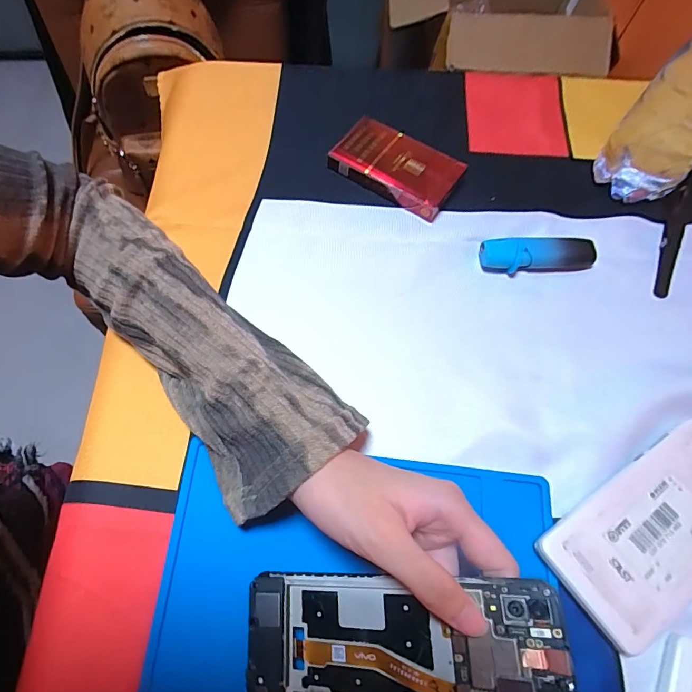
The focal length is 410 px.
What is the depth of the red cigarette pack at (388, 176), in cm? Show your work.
Edge pixels: (343, 136), (449, 194)
True size ≈ 9.8 cm
Size in the image = √((449 − 343)² + (194 − 136)²) = 121 px
Distance = focal length × true size ÷ size in the image = 410 × 9.8 ÷ 121 = 33.2 cm
